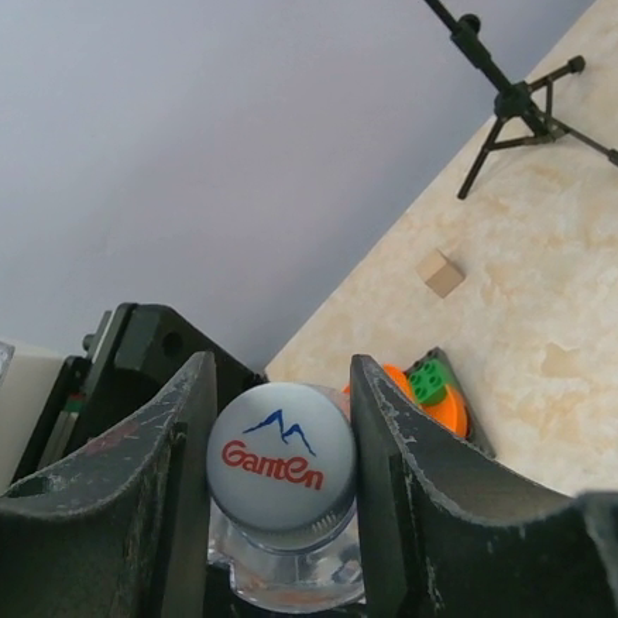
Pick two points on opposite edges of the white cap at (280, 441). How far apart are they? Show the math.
Actual size ≈ 3.2 cm
Opposite edges: (280, 383), (280, 548)
Apparent size = 548 - 383 = 165 px
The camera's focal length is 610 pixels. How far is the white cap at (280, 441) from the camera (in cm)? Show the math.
Depth = focal length · actual size / apparent size = 610 · 3.2 / 165 = 11.8 cm
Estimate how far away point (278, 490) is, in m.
0.116
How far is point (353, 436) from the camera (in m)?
0.123
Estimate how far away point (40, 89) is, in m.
0.640
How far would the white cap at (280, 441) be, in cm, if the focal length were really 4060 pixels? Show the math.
Depth = focal length · actual size / apparent size = 4060 · 3.2 / 165 = 78.7 cm
